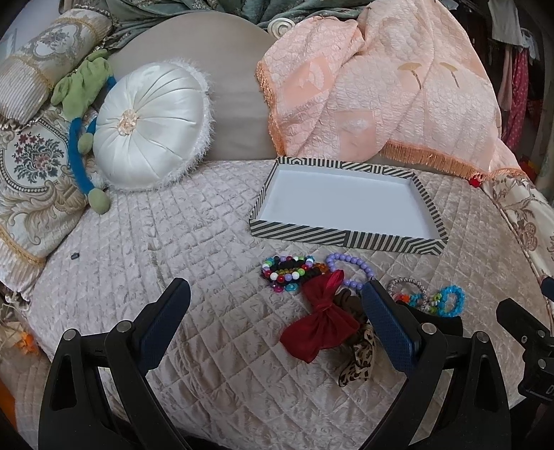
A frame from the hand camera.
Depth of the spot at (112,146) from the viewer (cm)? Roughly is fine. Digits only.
43
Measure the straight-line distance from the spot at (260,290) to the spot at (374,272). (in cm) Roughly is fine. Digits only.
16
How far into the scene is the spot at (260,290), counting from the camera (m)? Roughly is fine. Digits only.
0.28
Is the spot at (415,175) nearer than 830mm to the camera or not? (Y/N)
Y
